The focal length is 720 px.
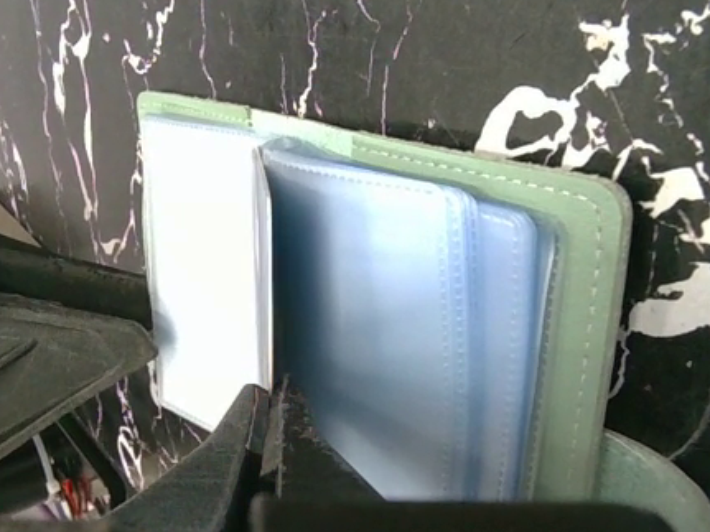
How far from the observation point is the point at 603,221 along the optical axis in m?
0.11

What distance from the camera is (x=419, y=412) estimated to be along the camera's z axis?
0.457ft

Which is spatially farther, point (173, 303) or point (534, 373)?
point (173, 303)

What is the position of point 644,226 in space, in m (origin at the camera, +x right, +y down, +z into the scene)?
(0.042, -0.006, 0.107)

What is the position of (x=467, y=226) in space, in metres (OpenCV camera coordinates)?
(0.018, -0.006, 0.121)

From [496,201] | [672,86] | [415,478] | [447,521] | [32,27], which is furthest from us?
[32,27]

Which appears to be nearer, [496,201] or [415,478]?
[496,201]

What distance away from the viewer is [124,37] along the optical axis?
0.724ft

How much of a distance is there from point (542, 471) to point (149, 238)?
0.13m

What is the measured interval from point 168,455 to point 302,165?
18.0cm

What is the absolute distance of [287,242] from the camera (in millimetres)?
159

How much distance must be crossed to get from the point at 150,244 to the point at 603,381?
13.8cm

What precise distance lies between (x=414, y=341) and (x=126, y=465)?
251mm

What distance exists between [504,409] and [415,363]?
0.02 meters

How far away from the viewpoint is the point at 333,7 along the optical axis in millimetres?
146

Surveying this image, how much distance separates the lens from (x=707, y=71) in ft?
0.31

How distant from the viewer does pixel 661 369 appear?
0.360 ft

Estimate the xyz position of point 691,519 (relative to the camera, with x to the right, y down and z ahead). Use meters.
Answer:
(0.050, 0.038, 0.106)

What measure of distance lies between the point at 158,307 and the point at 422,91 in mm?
113

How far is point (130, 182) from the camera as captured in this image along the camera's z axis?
0.25 m

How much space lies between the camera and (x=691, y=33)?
0.315 ft

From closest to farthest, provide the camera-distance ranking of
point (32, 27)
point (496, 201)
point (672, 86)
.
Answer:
point (672, 86)
point (496, 201)
point (32, 27)
